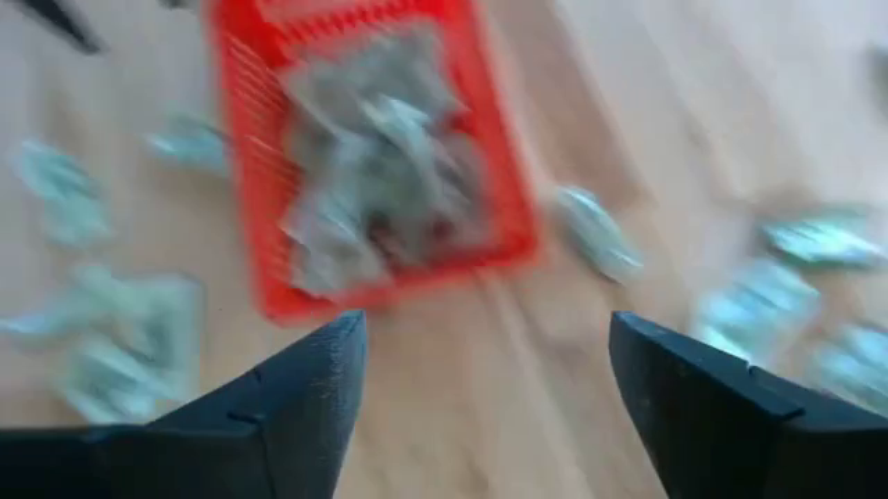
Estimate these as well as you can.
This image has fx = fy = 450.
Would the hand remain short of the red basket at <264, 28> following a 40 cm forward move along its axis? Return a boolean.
false

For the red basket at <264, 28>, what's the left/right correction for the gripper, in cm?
10.2 cm left

